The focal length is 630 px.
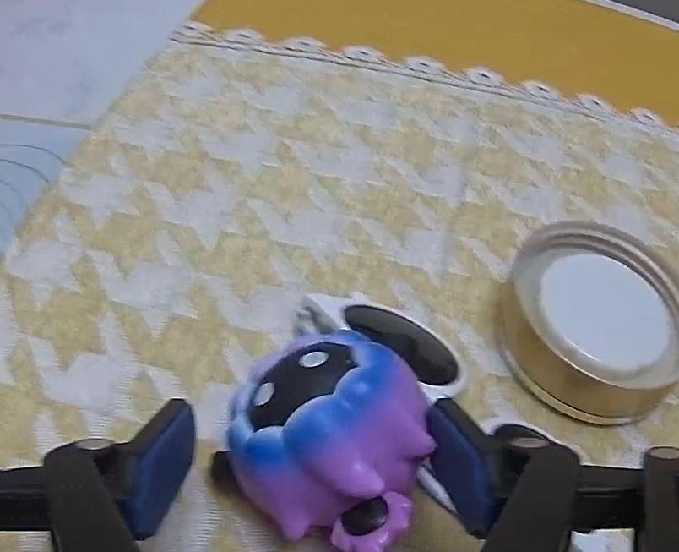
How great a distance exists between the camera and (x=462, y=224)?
259 millimetres

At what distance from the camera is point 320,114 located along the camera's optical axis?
0.984ft

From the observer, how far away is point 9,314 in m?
0.203

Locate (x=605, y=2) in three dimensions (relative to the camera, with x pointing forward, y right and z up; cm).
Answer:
(46.1, 22.5, 22.6)

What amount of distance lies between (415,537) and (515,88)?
258 millimetres

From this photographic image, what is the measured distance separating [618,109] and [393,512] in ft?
0.986

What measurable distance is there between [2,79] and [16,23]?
0.074 meters

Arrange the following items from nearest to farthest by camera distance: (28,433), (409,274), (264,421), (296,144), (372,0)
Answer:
(264,421) < (28,433) < (409,274) < (296,144) < (372,0)

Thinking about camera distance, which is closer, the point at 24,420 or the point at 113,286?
the point at 24,420

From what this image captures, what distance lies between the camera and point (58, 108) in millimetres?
290

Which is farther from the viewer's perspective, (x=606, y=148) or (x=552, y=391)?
(x=606, y=148)

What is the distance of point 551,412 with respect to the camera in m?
0.204

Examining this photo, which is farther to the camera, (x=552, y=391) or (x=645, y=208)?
(x=645, y=208)

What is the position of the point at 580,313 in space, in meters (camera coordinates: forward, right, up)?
(0.207, 0.083, -0.013)

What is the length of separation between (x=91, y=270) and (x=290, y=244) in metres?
0.076

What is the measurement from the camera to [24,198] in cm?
24.5

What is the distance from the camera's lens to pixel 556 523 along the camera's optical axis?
0.254 feet

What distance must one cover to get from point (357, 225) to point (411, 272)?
0.099 ft

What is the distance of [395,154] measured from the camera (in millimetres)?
286

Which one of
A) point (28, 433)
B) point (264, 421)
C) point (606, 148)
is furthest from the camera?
point (606, 148)

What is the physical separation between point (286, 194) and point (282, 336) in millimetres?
72

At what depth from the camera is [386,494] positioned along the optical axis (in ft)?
0.445

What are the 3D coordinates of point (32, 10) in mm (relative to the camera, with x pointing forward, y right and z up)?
(363, -205, 178)
